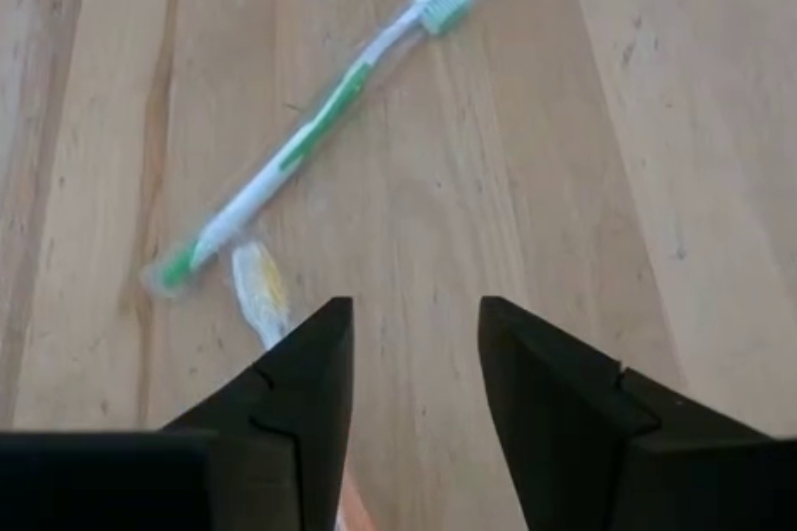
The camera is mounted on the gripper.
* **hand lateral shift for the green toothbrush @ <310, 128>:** 32 mm to the left.
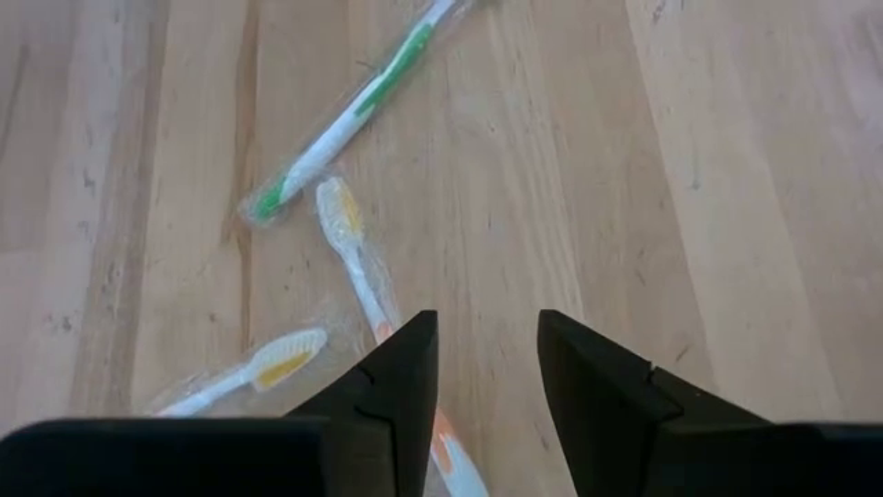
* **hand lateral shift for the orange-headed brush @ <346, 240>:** 53 mm to the left.
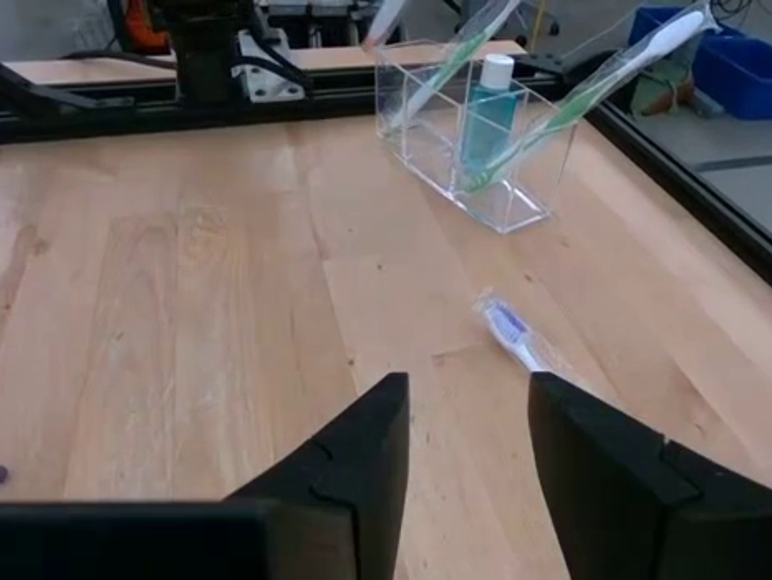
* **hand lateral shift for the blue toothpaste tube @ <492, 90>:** 45 mm to the right.
